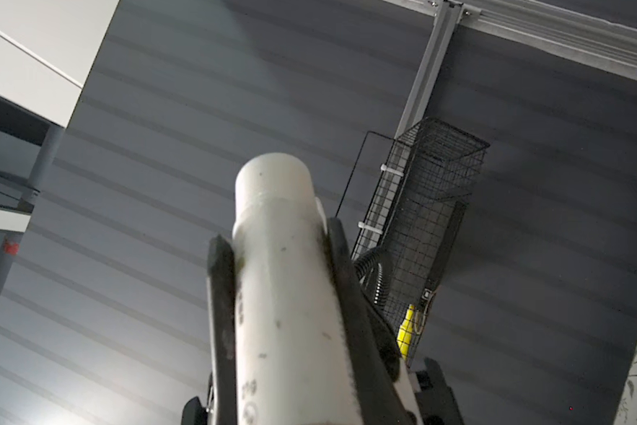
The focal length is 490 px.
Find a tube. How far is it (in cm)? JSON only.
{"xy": [288, 332], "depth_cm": 9.5}
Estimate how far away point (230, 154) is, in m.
0.80
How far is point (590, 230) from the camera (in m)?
0.72
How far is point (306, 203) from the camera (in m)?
0.12
